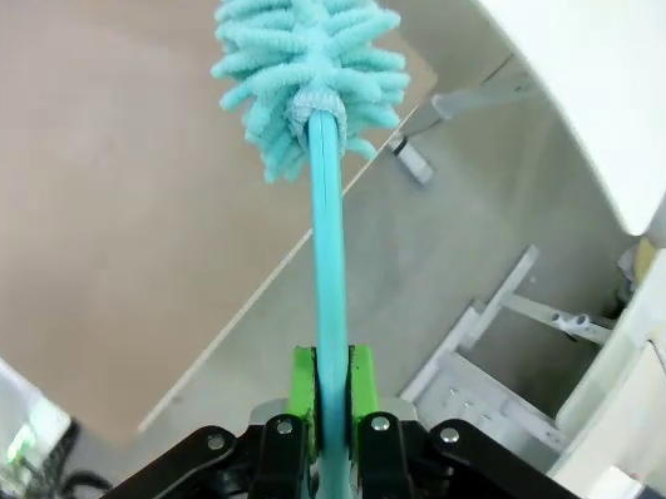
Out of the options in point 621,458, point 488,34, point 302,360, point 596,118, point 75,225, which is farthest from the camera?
point 488,34

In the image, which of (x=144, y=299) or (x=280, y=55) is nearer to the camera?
(x=280, y=55)

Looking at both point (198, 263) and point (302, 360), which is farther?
point (198, 263)

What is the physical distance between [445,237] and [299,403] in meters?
1.427

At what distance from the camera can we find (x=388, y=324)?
58.61 inches

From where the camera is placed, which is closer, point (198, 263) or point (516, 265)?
point (198, 263)

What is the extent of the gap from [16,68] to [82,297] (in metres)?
0.284

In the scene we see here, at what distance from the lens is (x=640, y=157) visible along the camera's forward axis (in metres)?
0.618

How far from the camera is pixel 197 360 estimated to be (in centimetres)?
51.4

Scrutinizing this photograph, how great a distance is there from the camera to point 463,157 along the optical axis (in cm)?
146.4

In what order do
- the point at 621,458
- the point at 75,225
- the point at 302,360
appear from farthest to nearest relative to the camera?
the point at 621,458 > the point at 75,225 > the point at 302,360

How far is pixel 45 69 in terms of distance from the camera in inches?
16.52

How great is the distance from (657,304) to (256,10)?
3.600ft

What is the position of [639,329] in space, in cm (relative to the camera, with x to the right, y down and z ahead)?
(70.0, 18.1, 87.1)

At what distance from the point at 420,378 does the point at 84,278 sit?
130.5 cm

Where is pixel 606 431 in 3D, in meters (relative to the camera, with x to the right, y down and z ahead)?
(0.591, 0.387, 0.805)

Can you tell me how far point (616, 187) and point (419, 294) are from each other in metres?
0.932

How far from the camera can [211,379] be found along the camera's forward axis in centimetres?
130.5

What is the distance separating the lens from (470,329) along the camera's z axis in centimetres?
153.8

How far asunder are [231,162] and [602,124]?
53.3cm

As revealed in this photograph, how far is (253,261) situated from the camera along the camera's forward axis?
1.661 ft

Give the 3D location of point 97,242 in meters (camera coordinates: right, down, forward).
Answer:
(-0.262, -0.007, 0.465)

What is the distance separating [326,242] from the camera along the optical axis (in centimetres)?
14.0
